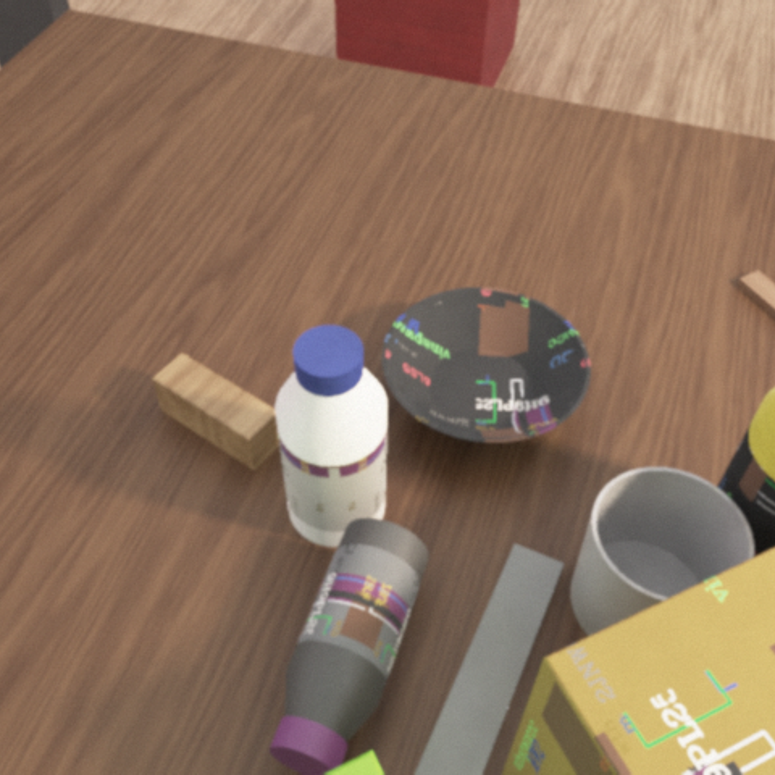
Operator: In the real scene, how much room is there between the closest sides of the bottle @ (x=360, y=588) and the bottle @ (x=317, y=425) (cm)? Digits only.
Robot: 0.4
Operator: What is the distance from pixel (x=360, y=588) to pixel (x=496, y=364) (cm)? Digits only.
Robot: 18.4
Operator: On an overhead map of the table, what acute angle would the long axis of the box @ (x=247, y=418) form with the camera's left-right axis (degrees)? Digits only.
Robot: 36
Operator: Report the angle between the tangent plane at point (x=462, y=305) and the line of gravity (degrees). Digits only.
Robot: 44
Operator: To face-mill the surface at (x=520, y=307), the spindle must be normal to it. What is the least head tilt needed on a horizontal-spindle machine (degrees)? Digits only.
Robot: 43
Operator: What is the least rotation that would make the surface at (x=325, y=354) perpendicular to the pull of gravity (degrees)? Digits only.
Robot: 0
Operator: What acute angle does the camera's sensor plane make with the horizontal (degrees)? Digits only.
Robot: 40
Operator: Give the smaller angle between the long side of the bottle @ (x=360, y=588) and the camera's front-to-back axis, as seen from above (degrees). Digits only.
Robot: 18
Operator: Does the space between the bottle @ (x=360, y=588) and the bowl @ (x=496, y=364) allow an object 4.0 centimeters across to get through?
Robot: yes
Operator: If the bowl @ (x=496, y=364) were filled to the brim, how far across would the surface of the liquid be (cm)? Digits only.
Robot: 11.0
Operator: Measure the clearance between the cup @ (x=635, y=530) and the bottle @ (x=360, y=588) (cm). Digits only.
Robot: 7.0
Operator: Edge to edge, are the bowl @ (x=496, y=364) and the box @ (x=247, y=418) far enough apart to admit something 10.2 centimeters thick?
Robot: no
